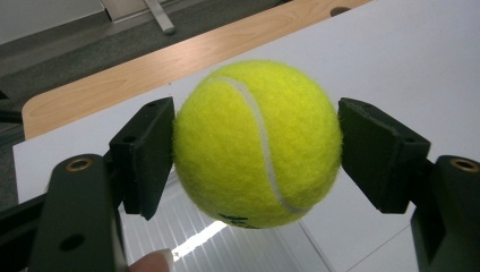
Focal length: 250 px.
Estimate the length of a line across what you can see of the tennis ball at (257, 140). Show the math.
Physical size ≈ 5.2 cm
Edge pixels: (257, 60), (257, 227)
Size in the image = 227 - 60 = 167 px
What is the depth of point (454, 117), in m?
0.309
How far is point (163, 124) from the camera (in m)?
0.087
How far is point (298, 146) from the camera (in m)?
0.066
